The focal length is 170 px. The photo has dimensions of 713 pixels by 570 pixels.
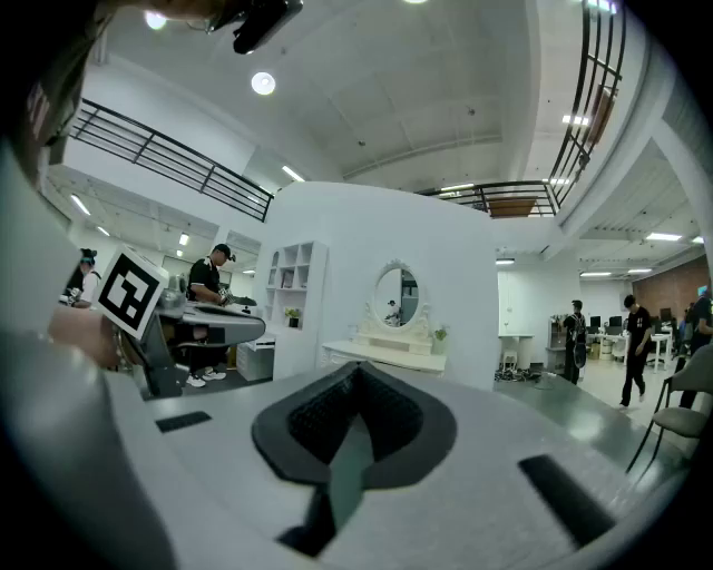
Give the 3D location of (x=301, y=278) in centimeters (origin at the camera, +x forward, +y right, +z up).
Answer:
(211.6, -75.9, 3.1)

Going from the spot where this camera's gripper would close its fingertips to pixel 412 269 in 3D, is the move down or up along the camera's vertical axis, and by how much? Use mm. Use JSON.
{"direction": "up", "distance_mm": 158}

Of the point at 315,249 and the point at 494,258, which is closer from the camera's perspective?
the point at 494,258

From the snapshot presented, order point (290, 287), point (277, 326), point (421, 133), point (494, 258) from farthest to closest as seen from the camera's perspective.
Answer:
point (421, 133), point (290, 287), point (277, 326), point (494, 258)

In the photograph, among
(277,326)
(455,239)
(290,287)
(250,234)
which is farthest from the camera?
(250,234)

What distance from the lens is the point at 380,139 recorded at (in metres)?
4.347

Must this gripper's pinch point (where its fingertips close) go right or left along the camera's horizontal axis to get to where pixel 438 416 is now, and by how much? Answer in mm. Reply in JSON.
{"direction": "right", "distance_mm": 36}

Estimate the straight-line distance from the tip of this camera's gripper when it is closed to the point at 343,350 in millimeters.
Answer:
1255

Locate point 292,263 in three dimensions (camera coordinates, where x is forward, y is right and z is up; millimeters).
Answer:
(2400, -1005, 269)

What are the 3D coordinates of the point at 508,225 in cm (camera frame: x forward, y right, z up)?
(248.2, 283.0, 106.3)

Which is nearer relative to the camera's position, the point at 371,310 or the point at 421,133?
the point at 371,310

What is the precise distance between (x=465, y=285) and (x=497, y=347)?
57.8 cm

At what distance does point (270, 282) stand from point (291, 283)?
0.464 meters

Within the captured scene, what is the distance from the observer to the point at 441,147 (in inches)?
158.33

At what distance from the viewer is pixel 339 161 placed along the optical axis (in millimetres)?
5372

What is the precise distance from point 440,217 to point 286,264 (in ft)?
6.889

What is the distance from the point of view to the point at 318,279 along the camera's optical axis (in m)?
2.066

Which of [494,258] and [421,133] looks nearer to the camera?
[494,258]

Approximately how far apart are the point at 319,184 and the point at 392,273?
2.334 meters

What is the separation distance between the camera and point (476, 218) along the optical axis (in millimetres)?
1332

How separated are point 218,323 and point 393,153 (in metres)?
6.481

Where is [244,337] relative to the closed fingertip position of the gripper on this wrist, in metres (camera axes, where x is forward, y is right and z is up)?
(0.044, -0.113, -0.006)

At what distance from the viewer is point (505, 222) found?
2525 mm

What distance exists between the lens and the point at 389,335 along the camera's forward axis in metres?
1.497

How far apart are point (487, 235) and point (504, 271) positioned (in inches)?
98.94

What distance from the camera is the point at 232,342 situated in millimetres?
141

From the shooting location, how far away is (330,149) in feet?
15.942
